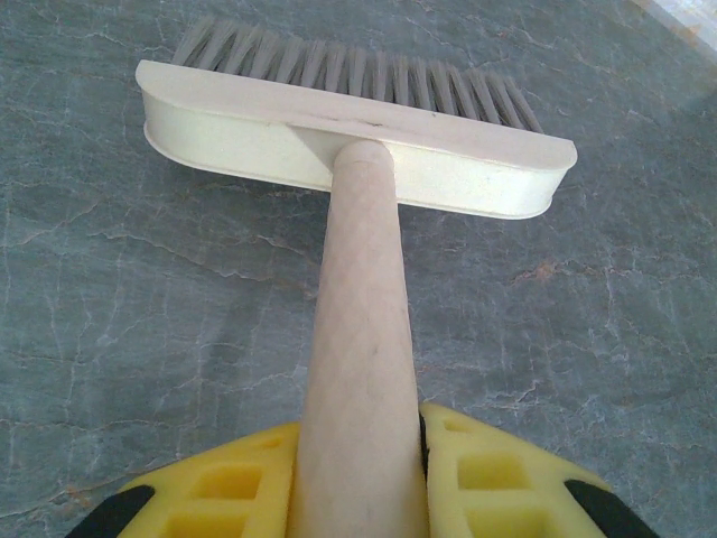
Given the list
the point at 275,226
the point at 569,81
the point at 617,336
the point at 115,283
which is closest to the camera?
the point at 115,283

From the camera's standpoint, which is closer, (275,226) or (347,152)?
(347,152)

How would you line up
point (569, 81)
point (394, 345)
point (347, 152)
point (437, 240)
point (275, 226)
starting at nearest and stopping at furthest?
1. point (394, 345)
2. point (347, 152)
3. point (275, 226)
4. point (437, 240)
5. point (569, 81)

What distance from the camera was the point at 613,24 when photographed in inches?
16.32

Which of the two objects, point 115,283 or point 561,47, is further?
point 561,47

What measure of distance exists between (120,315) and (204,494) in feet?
0.41

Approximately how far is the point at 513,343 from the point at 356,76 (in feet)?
0.57

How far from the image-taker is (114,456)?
164 millimetres

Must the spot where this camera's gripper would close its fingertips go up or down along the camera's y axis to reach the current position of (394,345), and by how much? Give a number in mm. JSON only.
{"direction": "up", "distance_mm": 19}

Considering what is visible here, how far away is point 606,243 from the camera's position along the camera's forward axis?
1.051ft

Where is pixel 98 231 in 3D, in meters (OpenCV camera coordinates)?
(-0.106, -0.016, 0.182)

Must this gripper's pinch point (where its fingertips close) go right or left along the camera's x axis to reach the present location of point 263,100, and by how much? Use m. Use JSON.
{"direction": "left", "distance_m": 0.030}

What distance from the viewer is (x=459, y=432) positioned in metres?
0.08

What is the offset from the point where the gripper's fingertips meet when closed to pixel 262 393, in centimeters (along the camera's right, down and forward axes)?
(-4.1, 1.9, 9.9)

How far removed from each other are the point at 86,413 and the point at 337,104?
0.477ft

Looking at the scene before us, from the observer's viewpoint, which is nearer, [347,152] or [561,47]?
[347,152]

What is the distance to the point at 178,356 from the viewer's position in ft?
0.60

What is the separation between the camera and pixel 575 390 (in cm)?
26.9

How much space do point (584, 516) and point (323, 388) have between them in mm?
45

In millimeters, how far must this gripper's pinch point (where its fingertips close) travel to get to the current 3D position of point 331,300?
29

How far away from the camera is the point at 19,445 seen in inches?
6.05

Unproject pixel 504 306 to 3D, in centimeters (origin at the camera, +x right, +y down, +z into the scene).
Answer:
(9.1, 2.2, 26.3)

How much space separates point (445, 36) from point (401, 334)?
0.926 feet

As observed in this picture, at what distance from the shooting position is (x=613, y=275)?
31.4cm

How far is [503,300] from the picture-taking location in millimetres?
264

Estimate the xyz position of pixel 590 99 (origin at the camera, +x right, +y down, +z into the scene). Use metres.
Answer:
(0.198, -0.142, 0.364)

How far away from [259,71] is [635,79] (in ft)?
1.29
